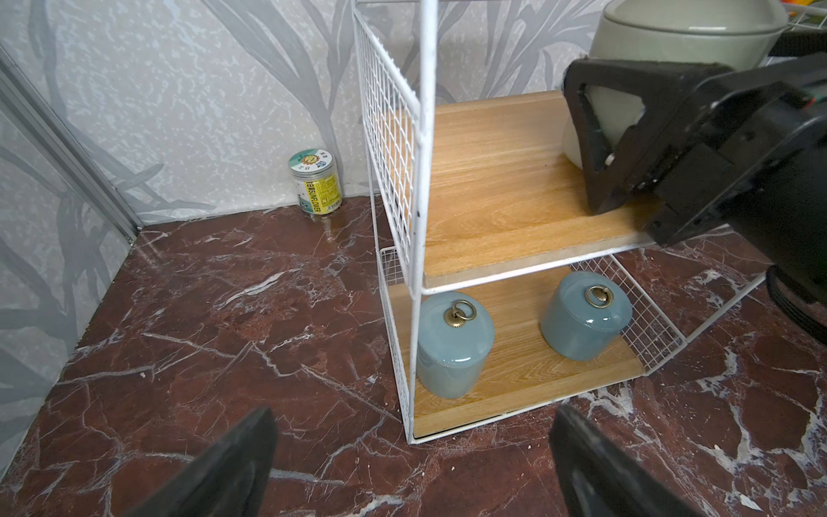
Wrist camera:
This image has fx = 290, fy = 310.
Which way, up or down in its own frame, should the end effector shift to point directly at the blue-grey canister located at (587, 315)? down
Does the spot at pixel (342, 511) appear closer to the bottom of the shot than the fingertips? yes
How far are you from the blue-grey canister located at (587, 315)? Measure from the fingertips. 28.2 centimetres
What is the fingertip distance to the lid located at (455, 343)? 18.4 centimetres
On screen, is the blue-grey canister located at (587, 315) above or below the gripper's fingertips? above
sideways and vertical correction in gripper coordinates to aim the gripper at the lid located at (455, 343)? 4.1 centimetres to the right / 10.3 centimetres down
